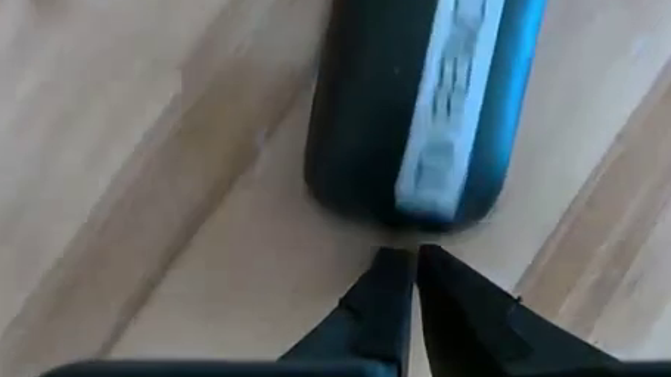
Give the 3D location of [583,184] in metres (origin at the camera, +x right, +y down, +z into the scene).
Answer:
(0.060, -0.001, 0.110)

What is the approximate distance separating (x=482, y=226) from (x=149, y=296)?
0.232 feet

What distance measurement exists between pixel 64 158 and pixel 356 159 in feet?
0.170

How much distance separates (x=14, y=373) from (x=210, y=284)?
0.121 feet

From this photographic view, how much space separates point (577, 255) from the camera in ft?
0.368

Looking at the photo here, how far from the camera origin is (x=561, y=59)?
0.344ft

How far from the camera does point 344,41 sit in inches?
3.55

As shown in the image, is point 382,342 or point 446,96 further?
point 446,96

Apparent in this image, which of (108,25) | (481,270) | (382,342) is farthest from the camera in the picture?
(481,270)

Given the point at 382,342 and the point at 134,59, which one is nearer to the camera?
the point at 382,342

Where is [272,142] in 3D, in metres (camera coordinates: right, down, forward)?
(-0.012, -0.009, 0.095)

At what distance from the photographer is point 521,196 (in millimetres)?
107

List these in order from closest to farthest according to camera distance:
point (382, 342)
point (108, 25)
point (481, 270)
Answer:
point (382, 342) → point (108, 25) → point (481, 270)

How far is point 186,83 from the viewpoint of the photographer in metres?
0.090

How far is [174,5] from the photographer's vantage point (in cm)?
8.8

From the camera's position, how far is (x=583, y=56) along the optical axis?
10.6 centimetres

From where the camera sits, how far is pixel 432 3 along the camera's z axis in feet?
0.282

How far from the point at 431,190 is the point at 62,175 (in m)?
0.067

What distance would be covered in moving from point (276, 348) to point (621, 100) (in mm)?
98

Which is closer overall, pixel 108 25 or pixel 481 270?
pixel 108 25

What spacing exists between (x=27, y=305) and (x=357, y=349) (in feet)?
0.213

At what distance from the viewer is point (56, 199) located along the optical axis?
89mm

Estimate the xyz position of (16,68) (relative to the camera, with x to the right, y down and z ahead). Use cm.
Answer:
(-5.4, -2.0, 8.5)
